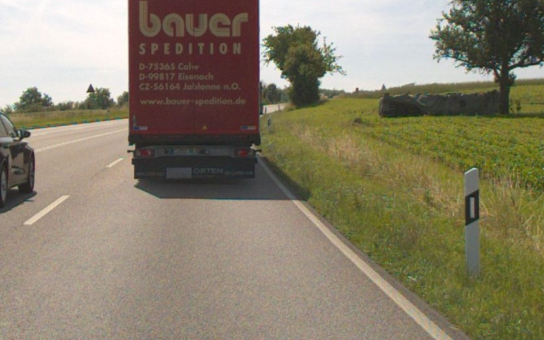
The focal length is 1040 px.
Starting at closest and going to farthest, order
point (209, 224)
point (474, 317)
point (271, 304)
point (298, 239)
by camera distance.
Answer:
point (474, 317) < point (271, 304) < point (298, 239) < point (209, 224)

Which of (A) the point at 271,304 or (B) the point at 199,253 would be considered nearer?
(A) the point at 271,304

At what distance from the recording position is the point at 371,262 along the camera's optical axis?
10453 mm

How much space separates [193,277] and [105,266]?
1023 millimetres

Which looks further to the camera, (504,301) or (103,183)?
(103,183)

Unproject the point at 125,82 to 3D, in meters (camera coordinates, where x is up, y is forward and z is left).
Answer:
(1.55, 19.42, 2.77)

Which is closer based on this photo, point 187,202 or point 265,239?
point 265,239

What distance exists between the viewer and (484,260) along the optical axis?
963 centimetres

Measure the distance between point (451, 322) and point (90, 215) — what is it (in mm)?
7818

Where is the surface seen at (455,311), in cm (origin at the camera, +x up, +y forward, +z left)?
(-100, 801, -136)

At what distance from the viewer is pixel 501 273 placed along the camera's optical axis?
9.66 metres

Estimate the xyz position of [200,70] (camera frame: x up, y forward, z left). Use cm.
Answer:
(181, 1978, 136)

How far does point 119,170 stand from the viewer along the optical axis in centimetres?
2382

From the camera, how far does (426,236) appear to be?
11.1 meters

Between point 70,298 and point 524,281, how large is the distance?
3.92 metres

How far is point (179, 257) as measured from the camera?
10.5 m

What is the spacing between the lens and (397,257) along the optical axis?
10402mm

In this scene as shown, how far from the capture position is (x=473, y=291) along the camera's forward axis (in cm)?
829

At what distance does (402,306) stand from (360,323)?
0.85m

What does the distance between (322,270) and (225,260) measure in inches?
39.1

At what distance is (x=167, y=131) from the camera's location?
19.6m

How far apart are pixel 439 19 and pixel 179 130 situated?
190ft

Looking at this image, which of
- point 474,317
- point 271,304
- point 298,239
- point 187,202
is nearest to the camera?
point 474,317
